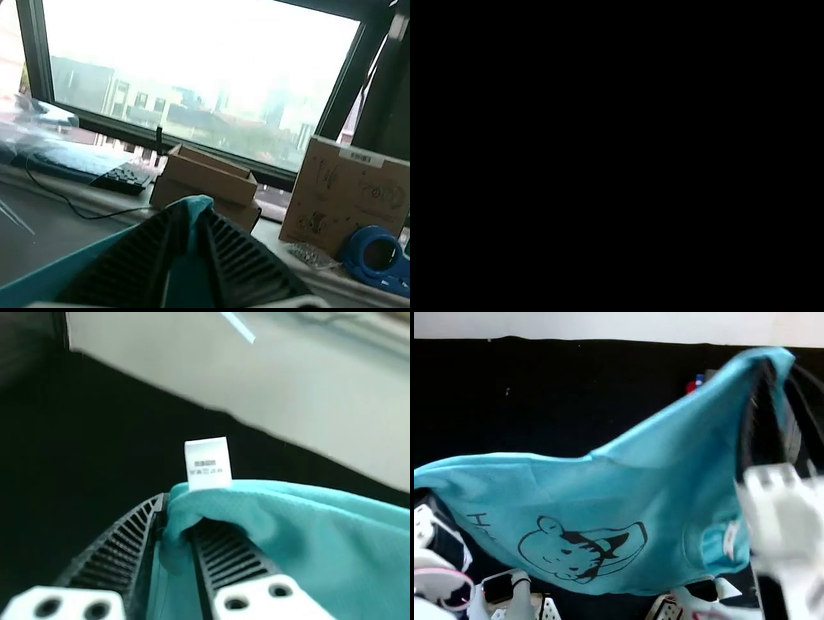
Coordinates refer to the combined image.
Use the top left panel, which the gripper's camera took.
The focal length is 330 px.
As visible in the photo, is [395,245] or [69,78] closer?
[395,245]

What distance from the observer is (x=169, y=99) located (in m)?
0.94

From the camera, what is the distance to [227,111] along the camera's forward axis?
920 mm

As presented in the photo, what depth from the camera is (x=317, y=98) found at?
34.62 inches

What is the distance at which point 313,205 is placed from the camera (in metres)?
0.59

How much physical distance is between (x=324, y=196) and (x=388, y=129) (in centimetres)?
22.1

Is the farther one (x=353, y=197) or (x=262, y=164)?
(x=262, y=164)

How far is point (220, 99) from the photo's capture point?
0.92 meters

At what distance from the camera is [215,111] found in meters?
0.93

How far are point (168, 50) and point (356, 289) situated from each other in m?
0.73

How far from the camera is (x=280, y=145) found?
0.91 metres

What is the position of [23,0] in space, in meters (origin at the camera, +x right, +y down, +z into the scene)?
(-0.447, -0.376, 0.837)

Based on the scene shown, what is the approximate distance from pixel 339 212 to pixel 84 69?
0.77 m

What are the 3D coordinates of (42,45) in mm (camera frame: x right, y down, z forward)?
(-431, -287, 905)

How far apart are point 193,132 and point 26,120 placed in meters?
0.41

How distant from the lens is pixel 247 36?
0.88 metres

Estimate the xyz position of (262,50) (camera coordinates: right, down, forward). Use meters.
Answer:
(0.154, -0.274, 0.878)

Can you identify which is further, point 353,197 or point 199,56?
point 199,56

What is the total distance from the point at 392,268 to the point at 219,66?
627mm

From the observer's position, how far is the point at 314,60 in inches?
33.95

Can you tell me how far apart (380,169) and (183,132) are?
53.5 cm
